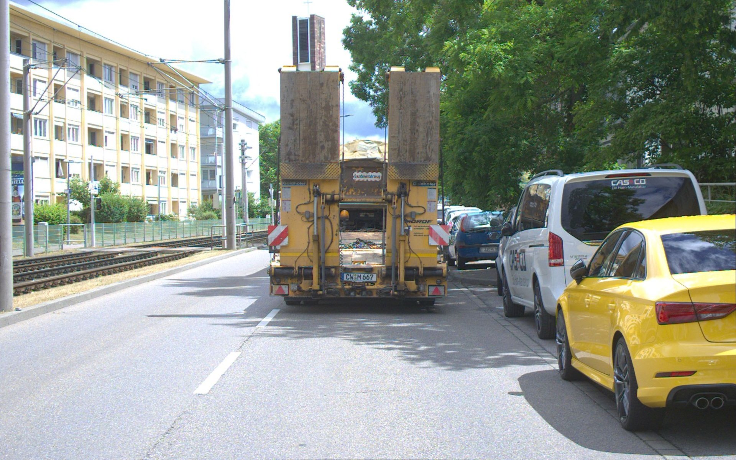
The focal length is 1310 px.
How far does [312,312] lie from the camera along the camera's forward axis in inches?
751

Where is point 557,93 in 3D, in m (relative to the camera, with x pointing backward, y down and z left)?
(-27.88, -2.78, -4.07)

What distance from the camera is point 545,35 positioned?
23543 mm

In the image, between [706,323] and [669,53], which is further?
[669,53]

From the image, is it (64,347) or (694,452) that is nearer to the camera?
(694,452)

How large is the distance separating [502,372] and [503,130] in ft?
43.6

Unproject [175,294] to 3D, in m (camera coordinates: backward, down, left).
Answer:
(-22.67, 1.19, 3.28)

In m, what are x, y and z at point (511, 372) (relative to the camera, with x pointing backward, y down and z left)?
(-12.27, 1.36, -1.36)

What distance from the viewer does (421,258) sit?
59.7 feet

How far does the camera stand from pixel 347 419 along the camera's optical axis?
9397 millimetres

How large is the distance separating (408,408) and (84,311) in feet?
32.1

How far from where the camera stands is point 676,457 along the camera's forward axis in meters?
8.11

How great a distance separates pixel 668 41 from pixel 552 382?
43.1 ft

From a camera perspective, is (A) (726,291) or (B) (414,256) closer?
(A) (726,291)

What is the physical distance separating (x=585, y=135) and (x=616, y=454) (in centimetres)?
1834

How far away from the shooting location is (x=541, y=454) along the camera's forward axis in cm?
819

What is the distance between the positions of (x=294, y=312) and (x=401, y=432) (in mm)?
9613

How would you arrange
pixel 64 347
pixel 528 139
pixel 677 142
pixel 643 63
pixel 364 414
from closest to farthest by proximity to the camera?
pixel 364 414 < pixel 64 347 < pixel 643 63 < pixel 677 142 < pixel 528 139

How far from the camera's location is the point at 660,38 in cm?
2347

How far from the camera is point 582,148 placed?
25638mm

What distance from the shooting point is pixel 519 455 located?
8117mm

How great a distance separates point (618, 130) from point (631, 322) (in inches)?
693

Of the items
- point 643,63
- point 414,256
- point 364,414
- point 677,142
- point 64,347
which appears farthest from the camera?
point 677,142
